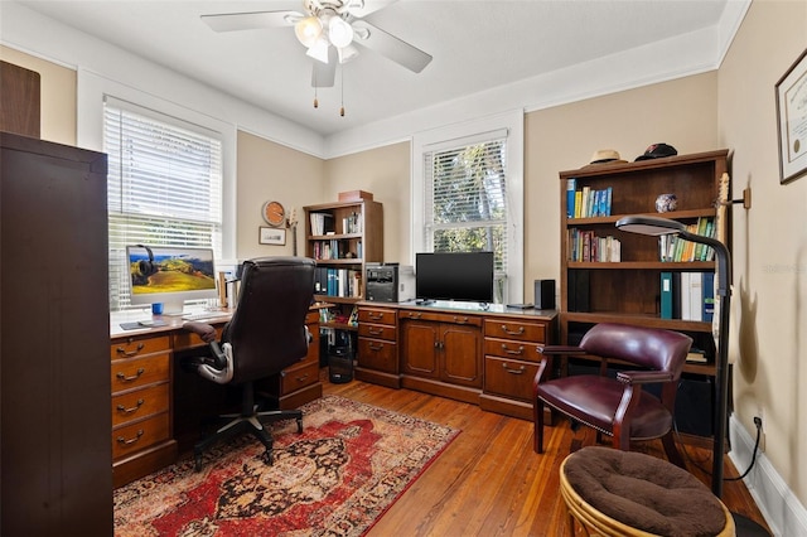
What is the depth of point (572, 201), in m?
2.738
